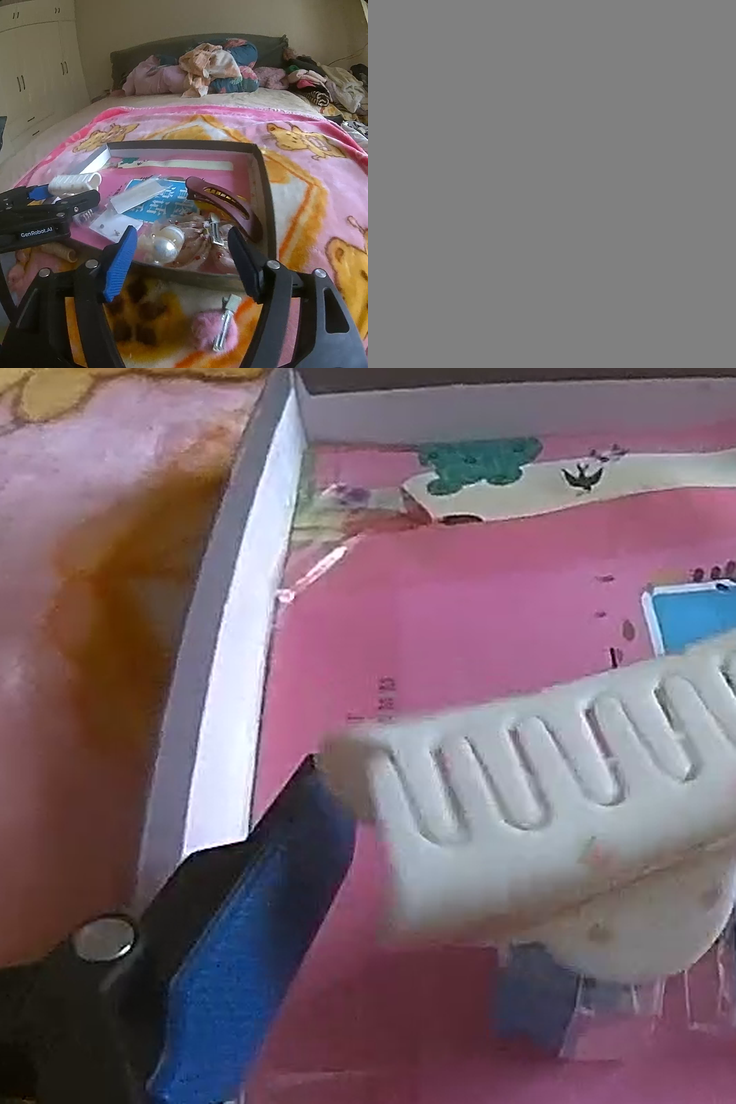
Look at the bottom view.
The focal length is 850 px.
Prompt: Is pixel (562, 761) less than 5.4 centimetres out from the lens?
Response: no

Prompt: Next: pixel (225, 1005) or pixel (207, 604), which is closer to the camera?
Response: pixel (225, 1005)

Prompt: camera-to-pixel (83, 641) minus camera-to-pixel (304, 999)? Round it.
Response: 6 centimetres

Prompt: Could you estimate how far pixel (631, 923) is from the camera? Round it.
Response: 11 centimetres

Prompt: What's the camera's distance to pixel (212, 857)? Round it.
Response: 10 centimetres

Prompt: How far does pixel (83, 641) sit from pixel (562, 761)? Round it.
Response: 15 centimetres

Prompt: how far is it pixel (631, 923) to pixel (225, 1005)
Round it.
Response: 6 centimetres

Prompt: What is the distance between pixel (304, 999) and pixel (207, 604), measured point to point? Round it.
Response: 8 centimetres

